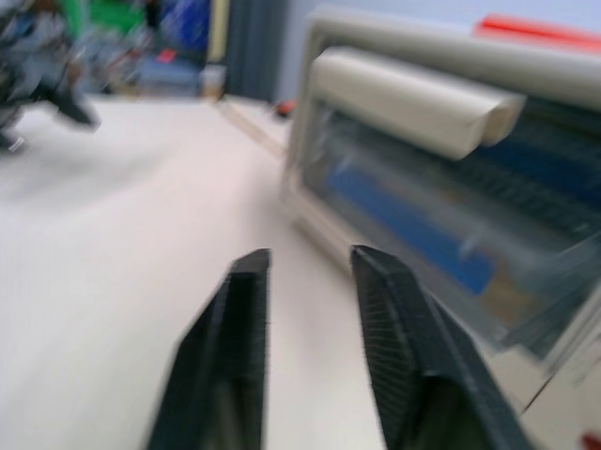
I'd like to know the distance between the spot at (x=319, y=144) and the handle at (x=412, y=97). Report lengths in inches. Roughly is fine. Approximately 6 in
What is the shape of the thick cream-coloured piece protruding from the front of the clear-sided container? It is a long, straight bar with rounded edges.
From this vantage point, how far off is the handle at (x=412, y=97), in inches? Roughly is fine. Approximately 7 in
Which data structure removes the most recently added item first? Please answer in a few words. A stack.
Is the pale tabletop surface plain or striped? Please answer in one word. Plain
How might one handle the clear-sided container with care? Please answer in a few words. Gently, without pressing its clear panel.
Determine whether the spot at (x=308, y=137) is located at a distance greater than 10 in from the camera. Yes
